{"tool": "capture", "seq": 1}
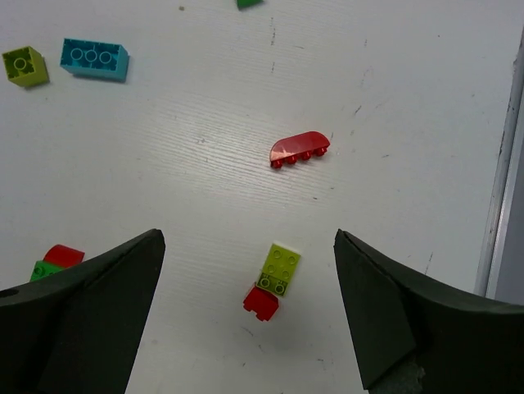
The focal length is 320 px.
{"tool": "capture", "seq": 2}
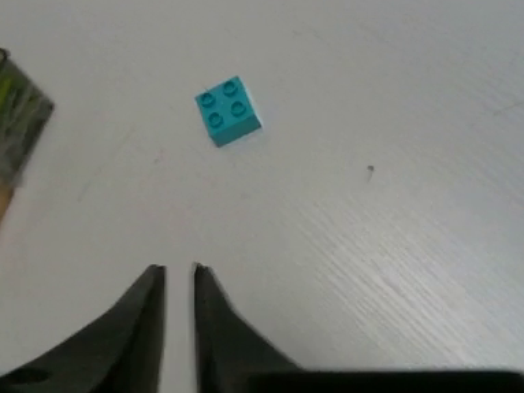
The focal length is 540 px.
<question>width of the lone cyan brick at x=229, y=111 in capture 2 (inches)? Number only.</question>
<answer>1.3</answer>
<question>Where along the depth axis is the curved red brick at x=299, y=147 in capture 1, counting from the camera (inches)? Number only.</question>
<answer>12.9</answer>
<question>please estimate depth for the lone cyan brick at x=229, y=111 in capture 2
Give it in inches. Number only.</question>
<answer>13.2</answer>
